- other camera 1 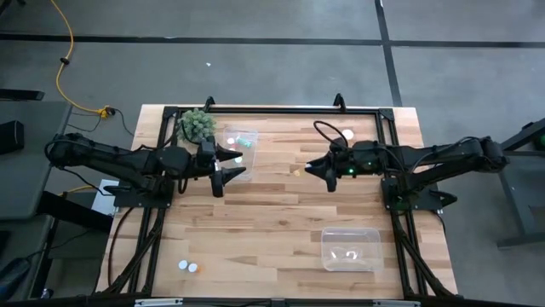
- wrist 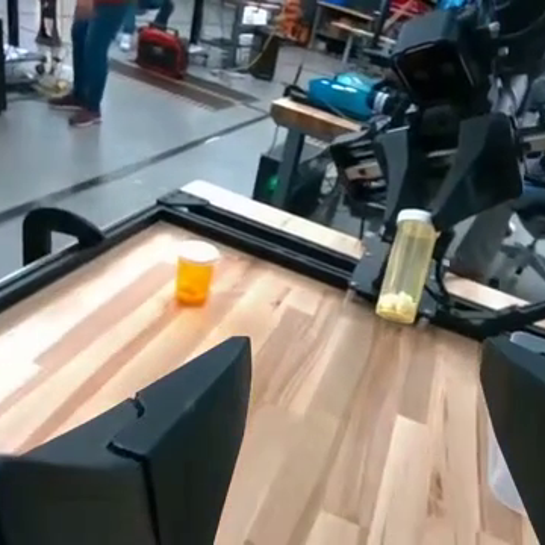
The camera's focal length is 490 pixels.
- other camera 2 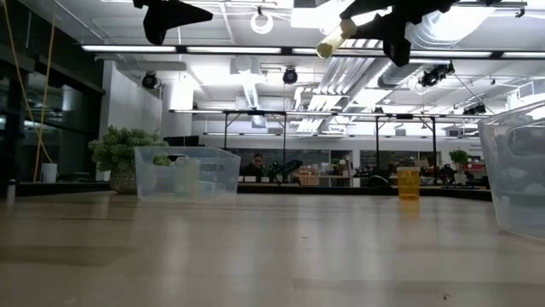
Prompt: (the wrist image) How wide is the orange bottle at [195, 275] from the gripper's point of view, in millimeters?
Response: roughly 43 millimeters

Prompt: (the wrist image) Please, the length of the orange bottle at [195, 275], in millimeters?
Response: Roughly 76 millimeters at its longest.

